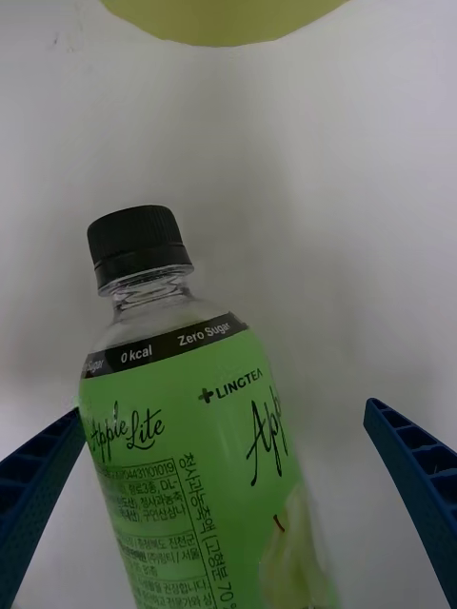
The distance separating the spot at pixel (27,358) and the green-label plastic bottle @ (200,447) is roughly 11 centimeters.
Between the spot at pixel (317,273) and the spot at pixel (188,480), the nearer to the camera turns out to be the spot at pixel (188,480).
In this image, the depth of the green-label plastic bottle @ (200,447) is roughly 10 centimeters.
